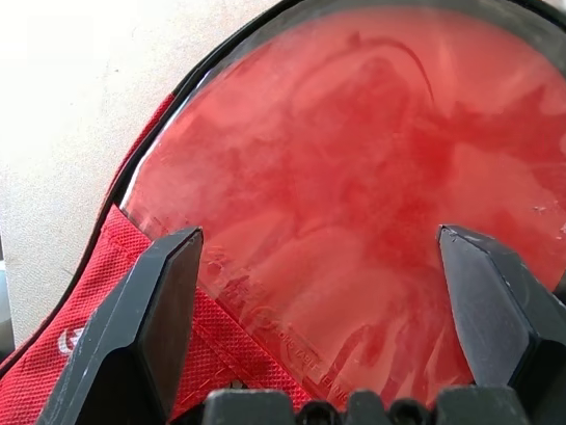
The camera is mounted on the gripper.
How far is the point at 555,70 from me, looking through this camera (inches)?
Roughly 5.5 in.
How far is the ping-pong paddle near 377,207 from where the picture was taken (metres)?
Approximately 0.142 m.
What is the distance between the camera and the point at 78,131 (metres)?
Approximately 0.204 m.
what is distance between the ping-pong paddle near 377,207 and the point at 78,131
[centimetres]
The distance is about 15.3 cm.
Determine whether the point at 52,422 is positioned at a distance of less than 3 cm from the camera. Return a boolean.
False
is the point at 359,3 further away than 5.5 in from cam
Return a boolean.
True
